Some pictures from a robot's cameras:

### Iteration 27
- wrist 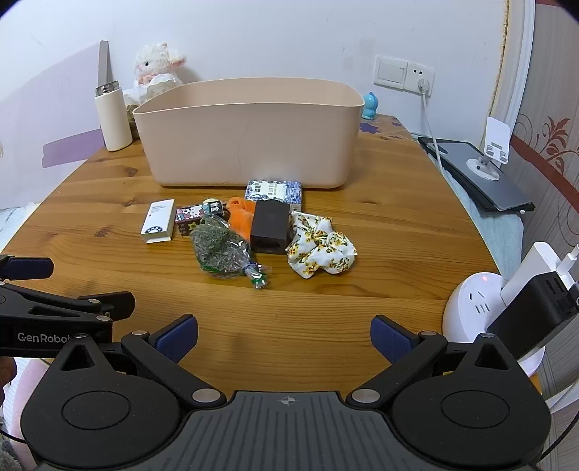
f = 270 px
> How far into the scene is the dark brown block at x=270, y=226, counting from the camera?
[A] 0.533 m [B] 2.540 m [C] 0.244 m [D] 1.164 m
[C]
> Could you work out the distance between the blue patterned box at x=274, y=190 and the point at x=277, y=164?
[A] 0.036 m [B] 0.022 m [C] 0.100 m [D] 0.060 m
[A]

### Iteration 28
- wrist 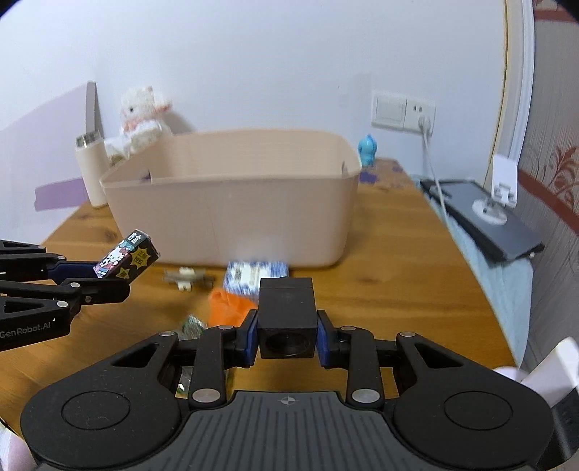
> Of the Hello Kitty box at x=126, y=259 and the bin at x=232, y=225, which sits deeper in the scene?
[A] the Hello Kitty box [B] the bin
[B]
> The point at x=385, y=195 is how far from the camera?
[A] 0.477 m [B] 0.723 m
[A]
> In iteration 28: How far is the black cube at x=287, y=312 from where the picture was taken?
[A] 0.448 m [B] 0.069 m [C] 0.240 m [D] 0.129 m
[D]

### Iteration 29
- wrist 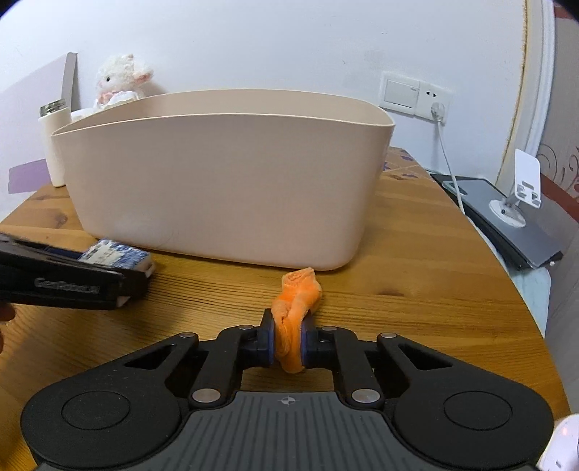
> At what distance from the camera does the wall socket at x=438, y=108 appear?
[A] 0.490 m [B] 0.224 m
[A]
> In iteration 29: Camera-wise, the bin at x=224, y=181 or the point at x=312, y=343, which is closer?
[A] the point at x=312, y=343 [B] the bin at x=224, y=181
[A]
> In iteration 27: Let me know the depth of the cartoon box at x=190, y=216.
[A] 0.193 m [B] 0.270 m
[B]
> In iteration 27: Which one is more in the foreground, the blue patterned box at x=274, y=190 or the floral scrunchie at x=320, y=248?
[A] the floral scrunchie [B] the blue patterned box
[A]
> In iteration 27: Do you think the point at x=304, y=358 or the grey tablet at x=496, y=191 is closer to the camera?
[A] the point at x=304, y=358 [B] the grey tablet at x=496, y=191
[A]
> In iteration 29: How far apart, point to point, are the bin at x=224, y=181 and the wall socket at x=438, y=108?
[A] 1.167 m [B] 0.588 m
[B]
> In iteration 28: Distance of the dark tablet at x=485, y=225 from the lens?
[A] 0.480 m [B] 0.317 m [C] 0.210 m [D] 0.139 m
[A]
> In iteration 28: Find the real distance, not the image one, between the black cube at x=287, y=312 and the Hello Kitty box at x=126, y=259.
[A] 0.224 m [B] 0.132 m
[B]
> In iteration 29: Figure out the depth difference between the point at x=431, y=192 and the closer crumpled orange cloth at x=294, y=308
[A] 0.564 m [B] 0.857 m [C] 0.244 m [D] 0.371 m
[C]
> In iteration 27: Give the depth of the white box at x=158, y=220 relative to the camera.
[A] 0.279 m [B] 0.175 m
[A]
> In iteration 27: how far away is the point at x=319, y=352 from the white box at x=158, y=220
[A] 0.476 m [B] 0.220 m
[B]
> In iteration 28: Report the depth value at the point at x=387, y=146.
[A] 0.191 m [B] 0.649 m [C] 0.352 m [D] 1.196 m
[B]
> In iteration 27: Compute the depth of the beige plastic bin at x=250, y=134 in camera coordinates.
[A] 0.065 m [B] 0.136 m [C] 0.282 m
[C]
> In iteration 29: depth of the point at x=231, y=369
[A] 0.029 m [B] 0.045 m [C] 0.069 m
[C]
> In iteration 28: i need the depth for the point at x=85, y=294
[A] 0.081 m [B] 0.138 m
[B]
